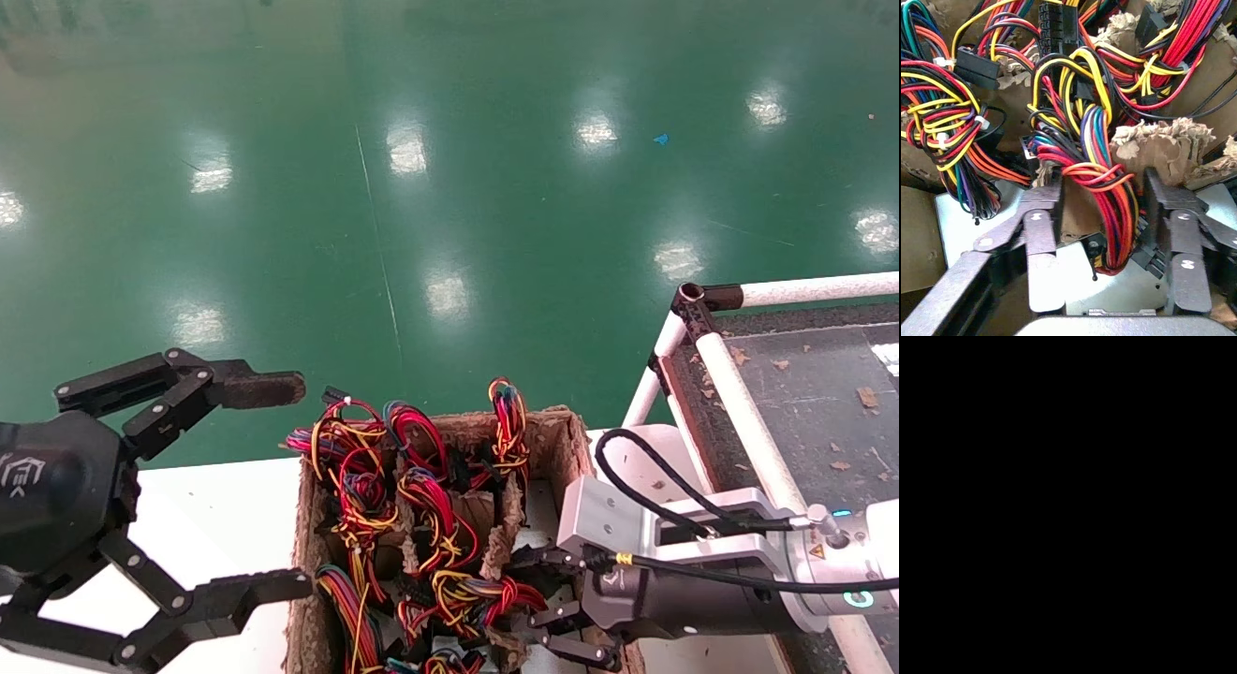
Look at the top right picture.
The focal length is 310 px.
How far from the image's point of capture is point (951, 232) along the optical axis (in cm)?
24.7

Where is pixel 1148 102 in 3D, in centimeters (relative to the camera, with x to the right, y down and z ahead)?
(4.6, -3.7, 17.3)

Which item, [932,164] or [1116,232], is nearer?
[1116,232]

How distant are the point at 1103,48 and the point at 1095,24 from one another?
0.050 meters

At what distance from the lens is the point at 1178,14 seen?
18.1 cm

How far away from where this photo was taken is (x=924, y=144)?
0.563ft

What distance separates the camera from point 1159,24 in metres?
0.172

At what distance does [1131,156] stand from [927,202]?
184mm

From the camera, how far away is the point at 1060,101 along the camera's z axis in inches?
6.41

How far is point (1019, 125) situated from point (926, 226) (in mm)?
112

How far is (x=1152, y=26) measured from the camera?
0.572 ft

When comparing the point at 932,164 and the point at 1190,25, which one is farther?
the point at 932,164

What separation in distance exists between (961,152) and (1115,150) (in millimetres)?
87

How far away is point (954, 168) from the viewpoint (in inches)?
7.14

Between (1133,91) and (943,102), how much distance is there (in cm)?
10.5

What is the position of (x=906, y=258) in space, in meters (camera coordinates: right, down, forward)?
(-0.110, 0.061, 0.212)

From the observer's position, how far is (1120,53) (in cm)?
17.6

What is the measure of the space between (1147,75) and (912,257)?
0.197 metres

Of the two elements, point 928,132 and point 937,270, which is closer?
point 928,132

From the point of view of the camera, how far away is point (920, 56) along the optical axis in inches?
6.18

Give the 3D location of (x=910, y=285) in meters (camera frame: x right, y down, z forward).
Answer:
(-0.105, 0.079, 0.207)
